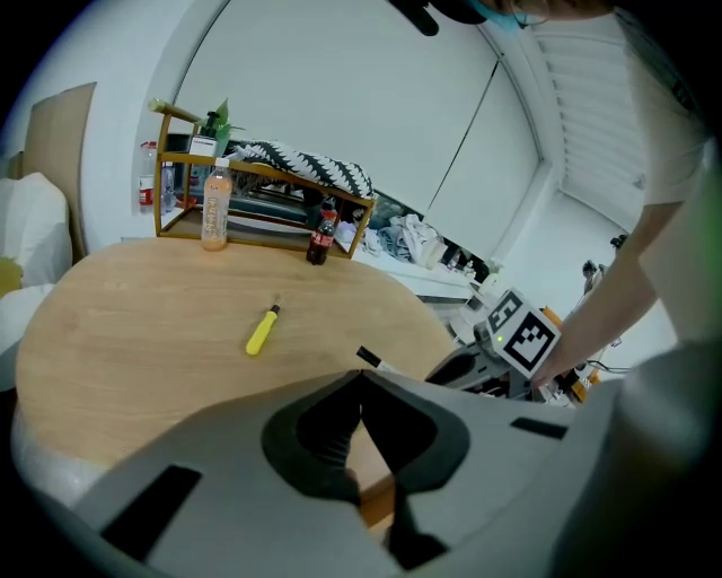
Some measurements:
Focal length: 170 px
The picture puts the bottles seen at x=214, y=208 at a depth of 0.294 metres.
The picture puts the point at x=352, y=344 at a depth of 0.312 metres.
The picture puts the point at x=358, y=148 at a depth of 0.800 metres.
The picture puts the point at x=349, y=160 at a depth of 0.829 metres.
The picture puts the point at x=378, y=227 at a depth of 1.368 metres.
